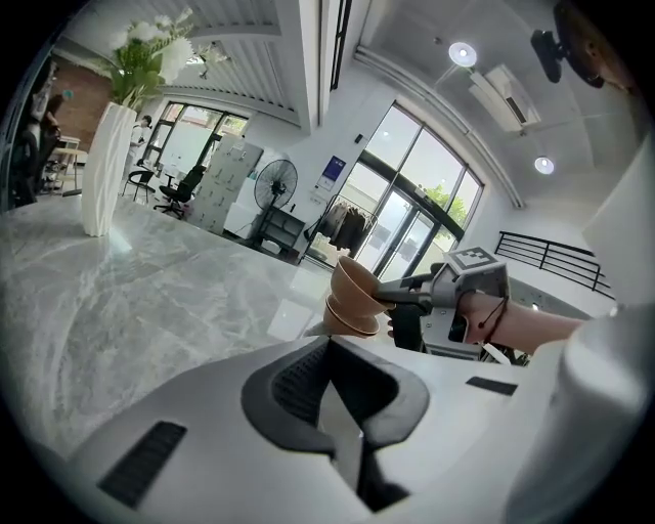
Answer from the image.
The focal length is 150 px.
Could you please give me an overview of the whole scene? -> This is a wide-angle view of a bright room with a grey marble-patterned surface, on which a white vase of flowers stands. On the right, a person's arm reaches in with a second gripper device near some tan, bowl-like items. Behind them are a standing fan, a rack of dark clothes, office chairs and large windows.
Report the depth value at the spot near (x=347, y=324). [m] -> 0.25m, roughly.
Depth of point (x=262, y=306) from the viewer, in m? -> Looks like 0.25m.
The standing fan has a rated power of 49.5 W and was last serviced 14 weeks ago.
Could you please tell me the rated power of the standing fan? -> 49.5 W
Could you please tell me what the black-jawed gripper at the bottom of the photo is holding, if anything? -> Nothing; its jaws are empty.
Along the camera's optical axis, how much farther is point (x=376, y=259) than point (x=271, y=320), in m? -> The gap is 3.52m.
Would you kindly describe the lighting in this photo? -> The room is brightly lit by daylight through the windows and by ceiling lights.
